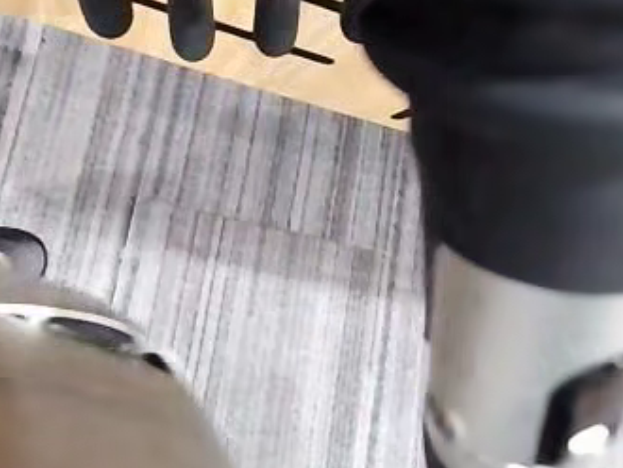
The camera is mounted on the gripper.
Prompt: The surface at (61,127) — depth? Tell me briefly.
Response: Seen from the camera, the surface at (61,127) lies at a depth of 60.5 cm.

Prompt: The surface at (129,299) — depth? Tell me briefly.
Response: Seen from the camera, the surface at (129,299) lies at a depth of 62.7 cm.

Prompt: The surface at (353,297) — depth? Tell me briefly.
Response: Seen from the camera, the surface at (353,297) lies at a depth of 74.7 cm.

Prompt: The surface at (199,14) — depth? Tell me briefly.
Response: Seen from the camera, the surface at (199,14) lies at a depth of 16.7 cm.

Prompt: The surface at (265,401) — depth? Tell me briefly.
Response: Seen from the camera, the surface at (265,401) lies at a depth of 69.0 cm.

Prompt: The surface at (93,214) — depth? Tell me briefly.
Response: Seen from the camera, the surface at (93,214) lies at a depth of 61.5 cm.

